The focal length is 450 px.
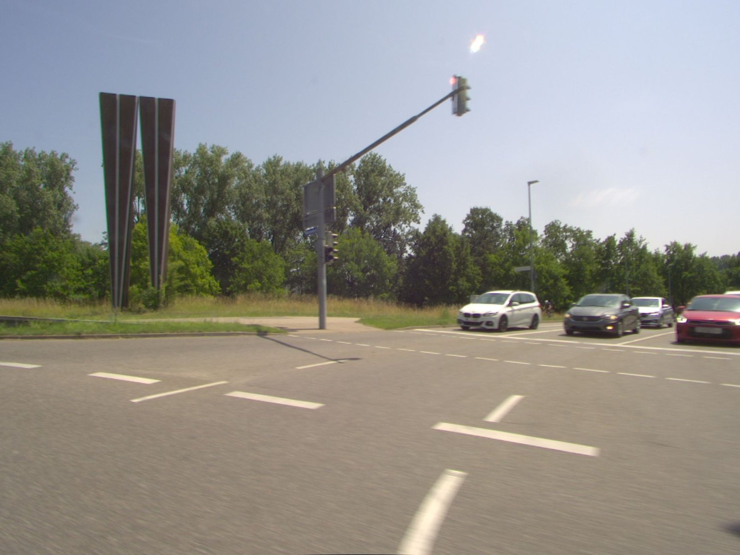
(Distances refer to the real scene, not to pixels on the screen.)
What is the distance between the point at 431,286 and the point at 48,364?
64.5m

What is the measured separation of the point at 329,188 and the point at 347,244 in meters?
44.0

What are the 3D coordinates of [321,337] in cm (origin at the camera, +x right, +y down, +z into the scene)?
(-144, 172, 1349)

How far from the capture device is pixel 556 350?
11657mm

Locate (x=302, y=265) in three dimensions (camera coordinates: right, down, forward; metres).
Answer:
(-10.11, -1.76, 67.26)

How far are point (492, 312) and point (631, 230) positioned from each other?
74500mm

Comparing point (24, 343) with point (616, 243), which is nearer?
point (24, 343)

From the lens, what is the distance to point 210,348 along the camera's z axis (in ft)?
34.1

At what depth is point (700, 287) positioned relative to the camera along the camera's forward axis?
269 ft

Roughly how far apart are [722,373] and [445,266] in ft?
188

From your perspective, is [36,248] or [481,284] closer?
[36,248]

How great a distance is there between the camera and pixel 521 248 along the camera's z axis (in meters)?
67.1

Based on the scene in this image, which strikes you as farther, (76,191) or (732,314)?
(76,191)

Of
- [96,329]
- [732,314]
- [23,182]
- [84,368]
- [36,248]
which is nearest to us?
[84,368]

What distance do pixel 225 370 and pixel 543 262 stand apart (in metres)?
65.1

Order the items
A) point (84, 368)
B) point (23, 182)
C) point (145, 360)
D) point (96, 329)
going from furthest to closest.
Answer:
point (23, 182) > point (96, 329) > point (145, 360) > point (84, 368)

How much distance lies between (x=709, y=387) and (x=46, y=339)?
14.3 meters

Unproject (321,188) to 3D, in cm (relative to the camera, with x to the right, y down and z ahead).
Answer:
(-175, -308, 1628)

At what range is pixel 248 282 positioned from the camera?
200 feet

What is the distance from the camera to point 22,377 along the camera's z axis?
23.0ft

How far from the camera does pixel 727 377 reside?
26.4 feet

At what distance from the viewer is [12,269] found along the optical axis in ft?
195

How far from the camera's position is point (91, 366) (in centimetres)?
796
